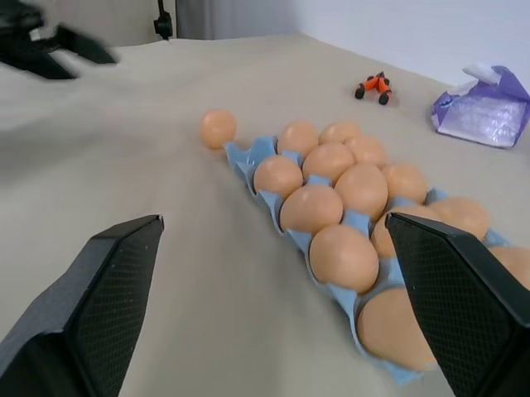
How far apart, point to point, are the carton and the egg? Answer in a sentence.
Answer: I'd say 5 centimeters.
Could you tell me the width of the egg? Tell me briefly.
Answer: 4 centimeters or so.
Can you tell how far the egg is from the camera? Tell me briefly.
Answer: 34 centimeters or so.
How far away from the viewer does the carton sit? Tell me briefly.
Answer: Close to 32 centimeters.
